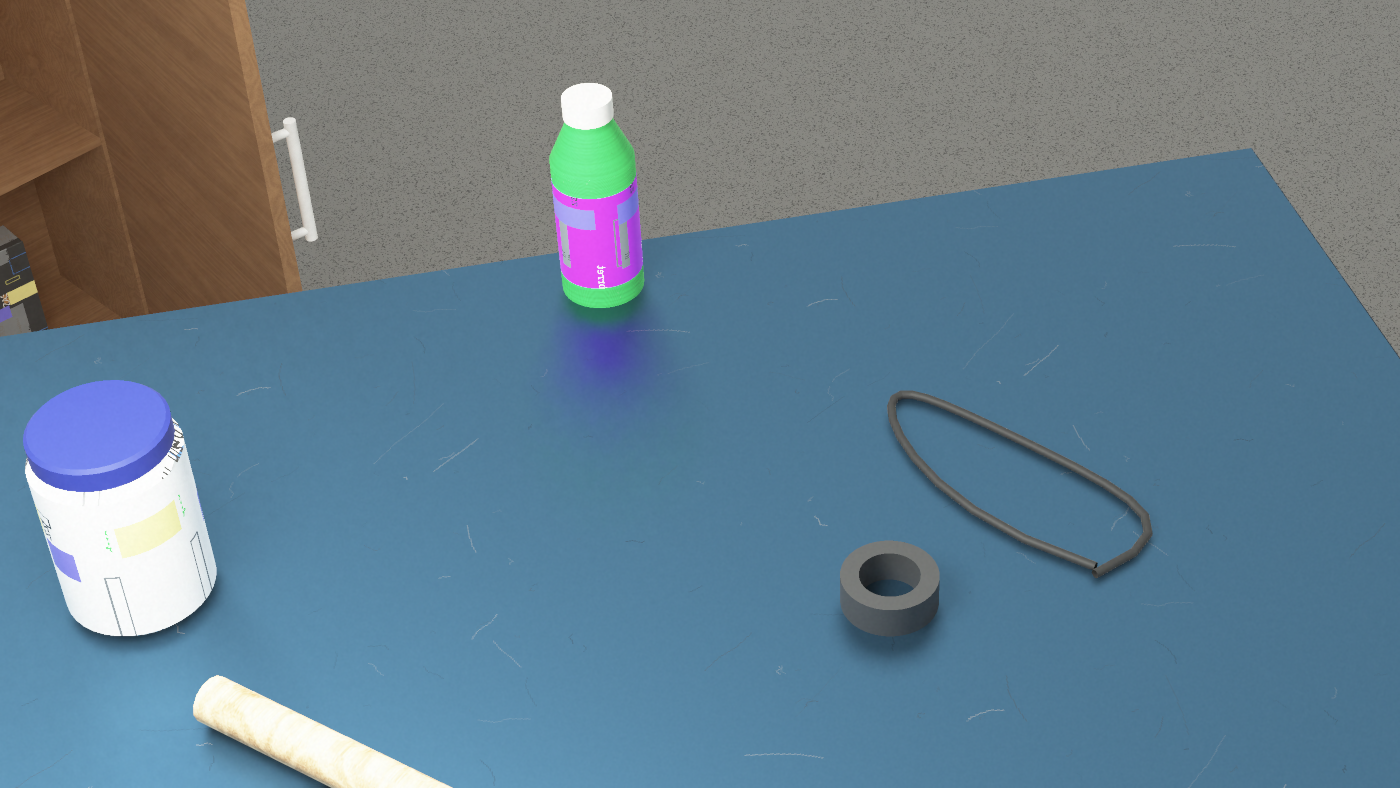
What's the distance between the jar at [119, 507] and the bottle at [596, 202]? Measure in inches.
14.0 inches

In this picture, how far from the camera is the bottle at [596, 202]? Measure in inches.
52.3 inches

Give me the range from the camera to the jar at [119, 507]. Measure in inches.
43.9 inches

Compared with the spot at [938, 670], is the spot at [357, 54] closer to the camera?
Nope

